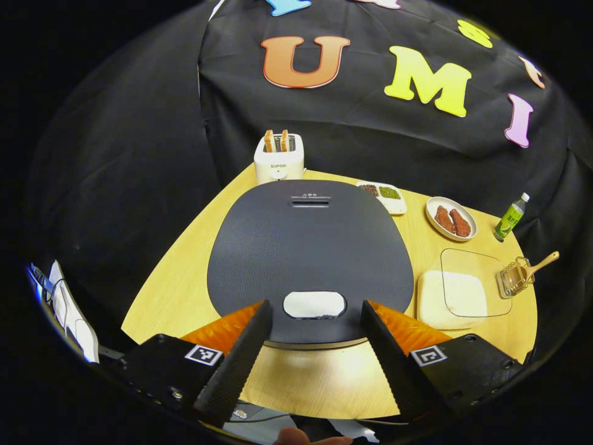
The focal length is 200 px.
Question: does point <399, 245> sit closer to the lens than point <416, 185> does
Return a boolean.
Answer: true

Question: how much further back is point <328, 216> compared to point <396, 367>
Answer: 16.2 cm

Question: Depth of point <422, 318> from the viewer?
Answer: 23.9 cm

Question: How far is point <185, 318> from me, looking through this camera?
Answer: 29.3 cm

